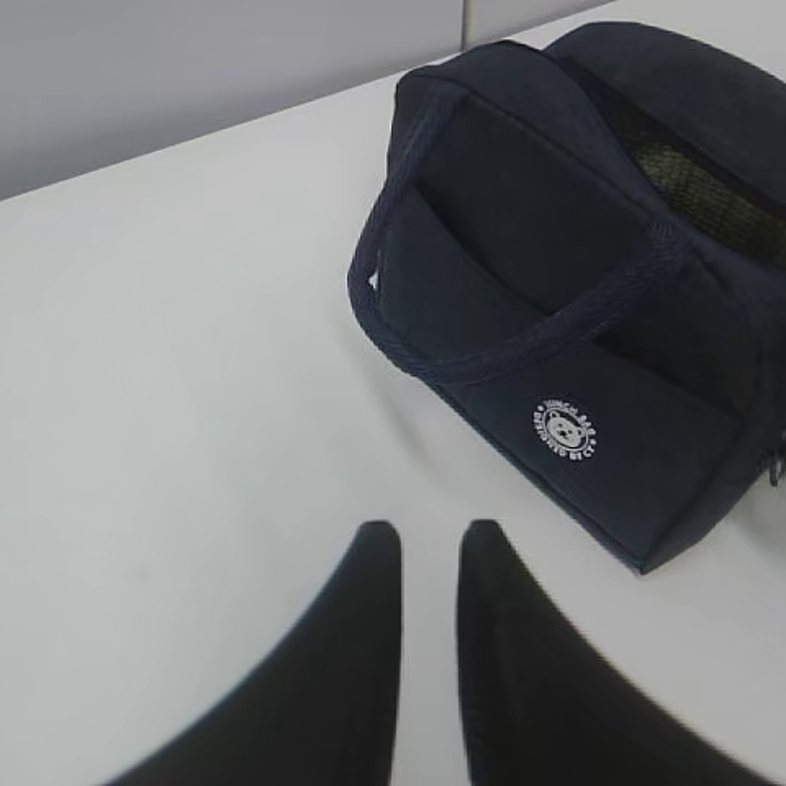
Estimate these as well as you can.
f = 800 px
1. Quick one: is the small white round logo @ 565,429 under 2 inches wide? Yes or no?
Yes.
